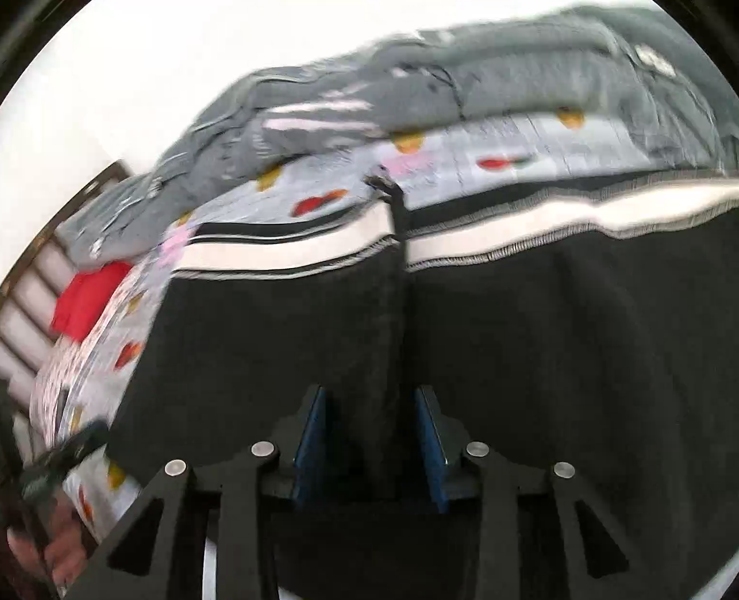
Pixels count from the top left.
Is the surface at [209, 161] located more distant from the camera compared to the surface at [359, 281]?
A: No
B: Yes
B
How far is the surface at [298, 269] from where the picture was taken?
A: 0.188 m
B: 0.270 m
A
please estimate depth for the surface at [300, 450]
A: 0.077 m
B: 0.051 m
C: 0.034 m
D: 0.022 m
A
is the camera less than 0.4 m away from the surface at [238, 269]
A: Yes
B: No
A
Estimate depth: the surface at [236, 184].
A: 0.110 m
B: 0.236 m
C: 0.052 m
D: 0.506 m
D
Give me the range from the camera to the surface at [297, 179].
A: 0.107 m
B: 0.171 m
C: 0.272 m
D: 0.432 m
D
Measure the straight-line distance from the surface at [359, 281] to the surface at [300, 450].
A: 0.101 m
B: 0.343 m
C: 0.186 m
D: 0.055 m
A
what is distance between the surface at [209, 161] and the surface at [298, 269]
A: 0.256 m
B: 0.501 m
B
